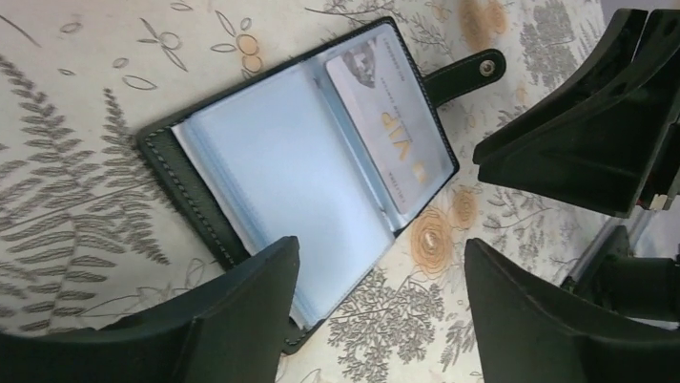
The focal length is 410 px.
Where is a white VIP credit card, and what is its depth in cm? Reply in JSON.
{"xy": [370, 74], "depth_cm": 20.9}
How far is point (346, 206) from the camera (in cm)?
19.2
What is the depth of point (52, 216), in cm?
12.1
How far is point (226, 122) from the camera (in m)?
0.154
